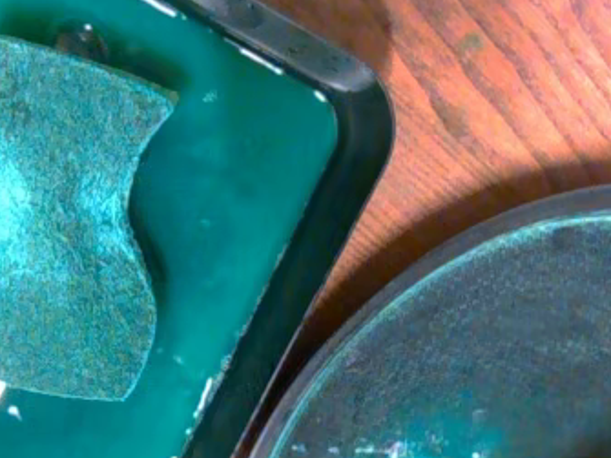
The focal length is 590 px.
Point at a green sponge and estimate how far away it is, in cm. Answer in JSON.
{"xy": [59, 216], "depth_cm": 19.6}
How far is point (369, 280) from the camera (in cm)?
25.4
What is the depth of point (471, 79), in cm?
23.6
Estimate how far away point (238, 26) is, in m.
0.206
